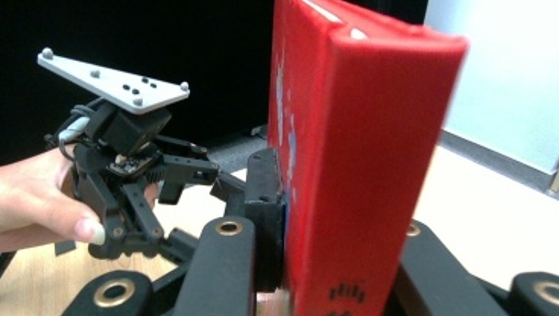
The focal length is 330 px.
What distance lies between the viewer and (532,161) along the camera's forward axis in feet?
4.459

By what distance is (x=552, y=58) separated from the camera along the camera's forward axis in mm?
1193

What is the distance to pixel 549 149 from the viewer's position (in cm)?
129.5

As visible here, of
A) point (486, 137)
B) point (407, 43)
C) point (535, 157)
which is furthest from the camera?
point (486, 137)

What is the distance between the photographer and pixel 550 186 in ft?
4.375

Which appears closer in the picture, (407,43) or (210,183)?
(407,43)

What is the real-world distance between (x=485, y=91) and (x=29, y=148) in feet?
5.788

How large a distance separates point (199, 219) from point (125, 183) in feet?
0.625

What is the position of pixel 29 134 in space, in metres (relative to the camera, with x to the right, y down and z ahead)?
(-0.819, -0.077, 1.044)

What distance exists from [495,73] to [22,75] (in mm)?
1705

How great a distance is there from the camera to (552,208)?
1.291 ft

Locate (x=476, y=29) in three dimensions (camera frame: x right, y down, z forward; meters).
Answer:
(0.808, -0.528, 1.371)

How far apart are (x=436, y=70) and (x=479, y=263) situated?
0.362m

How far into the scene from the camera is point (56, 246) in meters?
0.361

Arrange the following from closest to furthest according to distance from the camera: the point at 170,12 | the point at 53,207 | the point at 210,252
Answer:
the point at 210,252
the point at 53,207
the point at 170,12

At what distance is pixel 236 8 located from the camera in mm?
1264

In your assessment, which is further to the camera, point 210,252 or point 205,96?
point 205,96

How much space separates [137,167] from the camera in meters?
0.228

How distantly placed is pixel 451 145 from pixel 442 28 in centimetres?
54.5

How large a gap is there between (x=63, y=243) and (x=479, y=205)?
0.488 meters

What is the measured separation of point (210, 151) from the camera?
168.3cm

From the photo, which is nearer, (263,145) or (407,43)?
(407,43)

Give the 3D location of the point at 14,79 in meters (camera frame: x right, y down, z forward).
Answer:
(-0.791, -0.234, 0.947)
